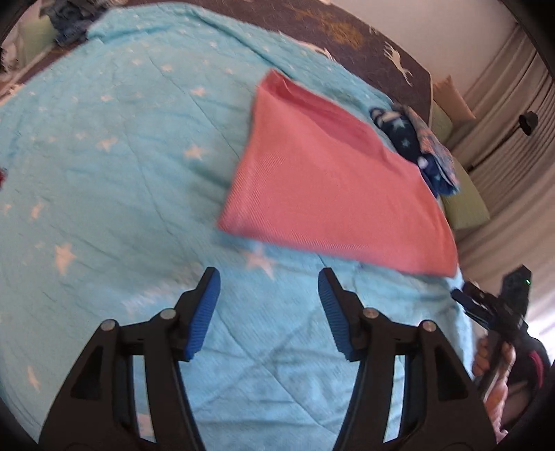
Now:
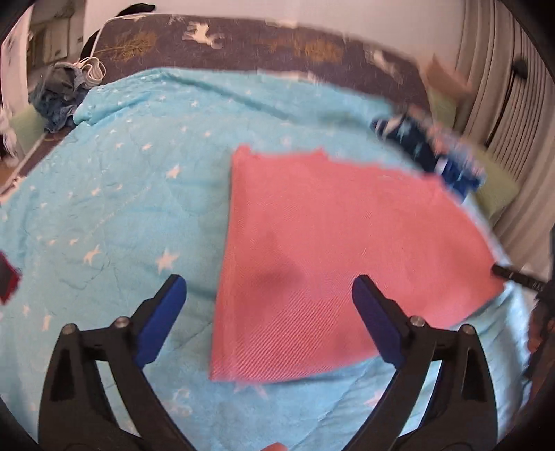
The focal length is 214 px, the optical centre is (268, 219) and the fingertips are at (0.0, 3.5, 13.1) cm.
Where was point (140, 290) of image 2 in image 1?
[164, 173]
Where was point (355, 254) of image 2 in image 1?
[345, 192]
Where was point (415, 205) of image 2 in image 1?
[394, 179]
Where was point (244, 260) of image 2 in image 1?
[260, 167]
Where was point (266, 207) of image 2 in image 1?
[283, 131]
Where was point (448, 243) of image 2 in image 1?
[416, 217]
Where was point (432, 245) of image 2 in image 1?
[403, 211]
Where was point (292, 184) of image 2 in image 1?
[305, 125]
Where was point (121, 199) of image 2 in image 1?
[142, 105]
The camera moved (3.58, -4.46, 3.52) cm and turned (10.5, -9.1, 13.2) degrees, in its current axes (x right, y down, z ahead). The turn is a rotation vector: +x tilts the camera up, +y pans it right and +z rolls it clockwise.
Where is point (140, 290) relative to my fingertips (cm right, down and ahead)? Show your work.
Match in image 1: (164, 173)
Lens distortion: too large to triangulate
Estimated depth ~ 13.6 cm
Right of the camera ~ -9.8 cm
Down from the camera ~ 5.5 cm
Offset = (right, down, depth) - fingertips = (-9.8, 5.5, 13.6) - (0.0, 3.5, 13.1) = (-9.8, 2.0, 0.5) cm
Would closing now pinch that exact spot? no
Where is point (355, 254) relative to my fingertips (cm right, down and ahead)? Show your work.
Match in image 1: (345, 192)
Lens distortion: too large to triangulate
Estimated depth ~ 16.9 cm
Right of the camera ~ 7.4 cm
Down from the camera ~ 3.0 cm
Offset = (right, down, depth) - fingertips = (7.4, 3.0, 16.9) - (0.0, 3.5, 13.1) = (7.4, -0.5, 3.8) cm
Would closing now pinch that exact spot? no
